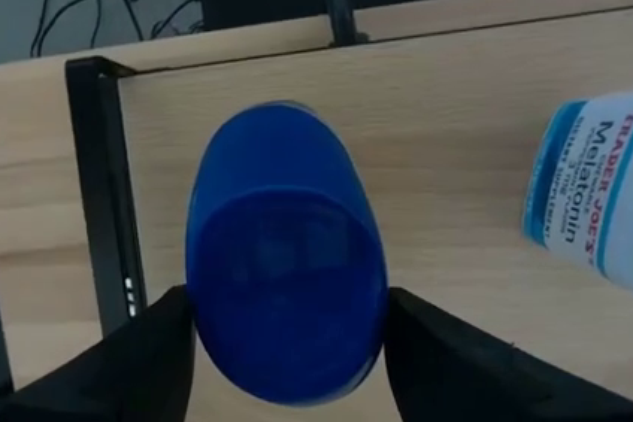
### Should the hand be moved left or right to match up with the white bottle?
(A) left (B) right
B

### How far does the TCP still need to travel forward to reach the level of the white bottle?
0.5 centimeters.

